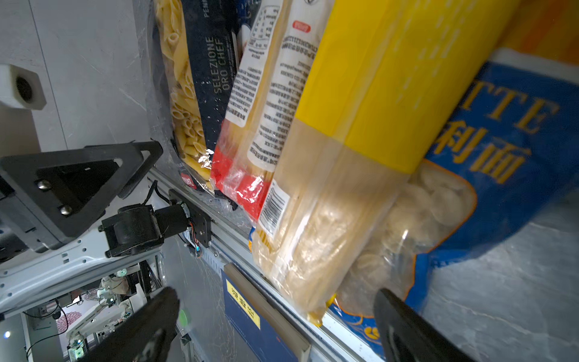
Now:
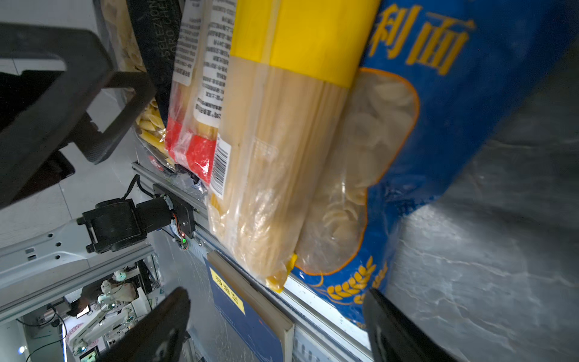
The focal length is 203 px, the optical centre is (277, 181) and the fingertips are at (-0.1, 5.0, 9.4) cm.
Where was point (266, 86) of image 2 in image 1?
[337, 160]
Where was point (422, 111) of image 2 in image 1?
[478, 208]
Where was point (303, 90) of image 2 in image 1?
[372, 171]
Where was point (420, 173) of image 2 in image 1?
[464, 248]
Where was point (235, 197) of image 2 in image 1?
[288, 241]
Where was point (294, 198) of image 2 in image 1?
[348, 253]
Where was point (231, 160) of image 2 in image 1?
[288, 208]
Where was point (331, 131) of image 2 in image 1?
[390, 204]
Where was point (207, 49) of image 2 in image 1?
[270, 104]
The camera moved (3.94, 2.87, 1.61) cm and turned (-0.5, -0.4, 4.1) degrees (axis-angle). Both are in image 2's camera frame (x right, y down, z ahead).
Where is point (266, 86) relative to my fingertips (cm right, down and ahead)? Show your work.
Match in image 1: (337, 160)
Lens distortion: small
With the camera's turn undone = (337, 160) rotated by (0.5, 0.4, -4.1) degrees = (337, 154)
Parallax in x = 337 − 266 = 71 px
Pixels from centre = 337 − 277 = 60 px
Depth = (focal length × move right − pixels from centre × move ahead) / parallax = (203 × 3.94 − 60 × 1.61) / 71 = (799.82 − 96.6) / 71 = 703.22 / 71 = 9.9 cm
Right of the camera ≈ -0.5 cm
Down from the camera ≈ -4.4 cm
Offset = (right, down, depth) − fingertips = (-0.5, -4.4, 9.9) − (-0.1, 5.0, 9.4) = (-0.4, -9.4, 0.5) cm
Is that point where the fingertips would close? no
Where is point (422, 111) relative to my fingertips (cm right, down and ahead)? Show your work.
Match in image 1: (478, 208)
Lens distortion: small, but non-square pixels can throw off triangulation
Estimated depth ≈ 7.7 cm
Right of the camera ≈ 5.6 cm
Down from the camera ≈ -2.5 cm
Offset = (right, down, depth) − fingertips = (5.6, -2.5, 7.7) − (-0.1, 5.0, 9.4) = (5.7, -7.5, -1.7) cm
Is that point where the fingertips would close? no
